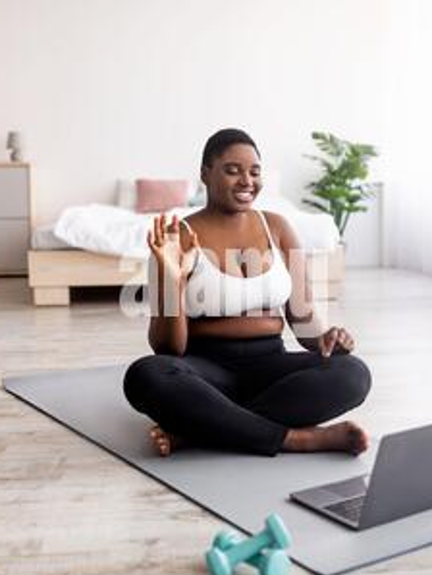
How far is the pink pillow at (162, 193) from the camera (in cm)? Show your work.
Opposite edges: (135, 195), (188, 195)
Actual span ≈ 36.1 cm
Span in the image = 188 - 135 = 53 px
Focal length ≈ 940 px
Distance from the camera = focal length · actual span / span in the image = 940 · 36.1 / 53 = 640.3 cm
